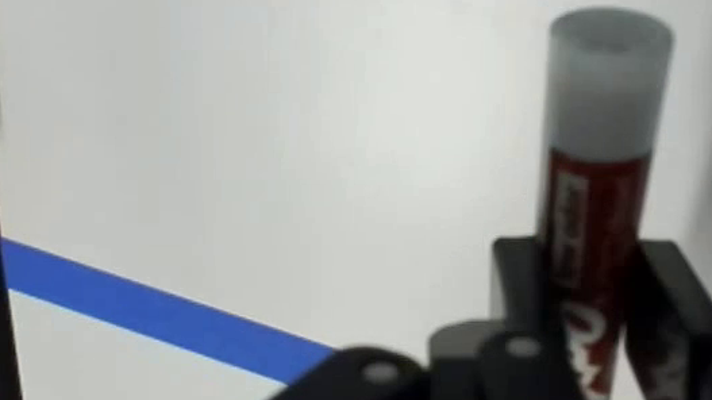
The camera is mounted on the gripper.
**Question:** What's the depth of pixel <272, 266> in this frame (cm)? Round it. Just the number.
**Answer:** 32

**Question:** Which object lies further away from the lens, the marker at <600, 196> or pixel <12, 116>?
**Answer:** pixel <12, 116>

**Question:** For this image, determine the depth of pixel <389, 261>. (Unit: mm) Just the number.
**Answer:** 301

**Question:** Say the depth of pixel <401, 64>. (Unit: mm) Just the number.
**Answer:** 264

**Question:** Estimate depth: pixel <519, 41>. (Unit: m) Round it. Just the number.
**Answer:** 0.25

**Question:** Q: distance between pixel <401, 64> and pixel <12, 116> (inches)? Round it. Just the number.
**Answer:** 5

